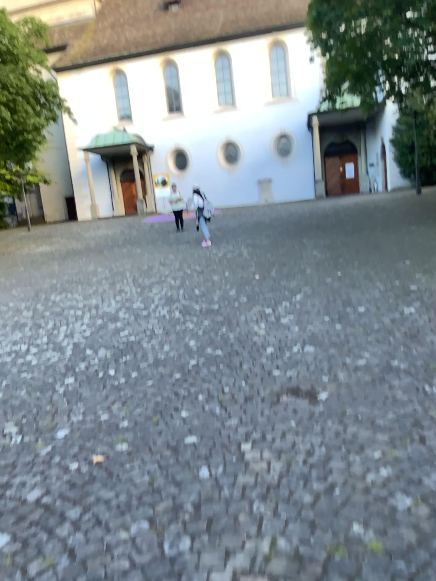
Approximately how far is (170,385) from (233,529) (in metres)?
1.93

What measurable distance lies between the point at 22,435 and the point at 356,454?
2.19 meters

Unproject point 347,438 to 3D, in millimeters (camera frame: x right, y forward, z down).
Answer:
(743, 2730, 877)

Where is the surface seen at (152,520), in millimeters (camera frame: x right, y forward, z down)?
(-292, 2158, 1061)

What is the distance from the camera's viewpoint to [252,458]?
103 inches

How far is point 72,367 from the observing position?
15.4 ft

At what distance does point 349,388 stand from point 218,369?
117 centimetres

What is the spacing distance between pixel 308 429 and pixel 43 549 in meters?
1.58

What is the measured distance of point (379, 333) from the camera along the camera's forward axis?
14.8 ft

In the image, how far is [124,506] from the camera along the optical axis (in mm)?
2285

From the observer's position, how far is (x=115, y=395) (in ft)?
12.6

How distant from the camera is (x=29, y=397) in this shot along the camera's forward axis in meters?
4.05

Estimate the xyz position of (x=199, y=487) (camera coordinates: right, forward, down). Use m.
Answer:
(-0.09, 2.38, 1.01)

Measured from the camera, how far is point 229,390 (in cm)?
366

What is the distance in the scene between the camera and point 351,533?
1.92m

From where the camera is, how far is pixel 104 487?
97.0 inches
